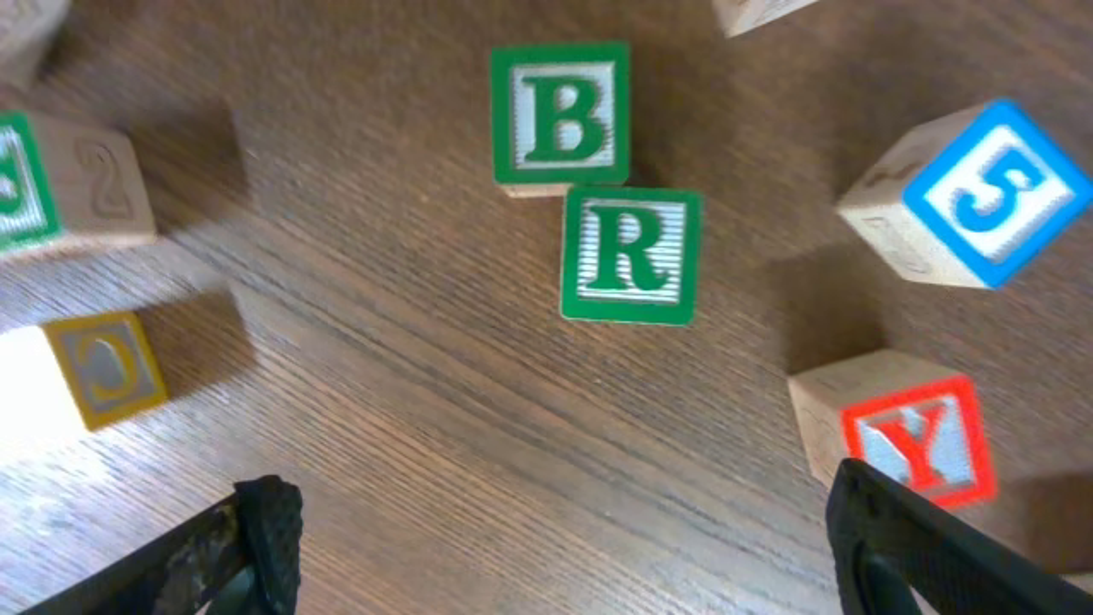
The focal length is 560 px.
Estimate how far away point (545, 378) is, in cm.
15.9
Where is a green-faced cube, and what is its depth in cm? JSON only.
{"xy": [559, 84], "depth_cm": 12.1}
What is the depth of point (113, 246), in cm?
15.6
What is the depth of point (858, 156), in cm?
14.9
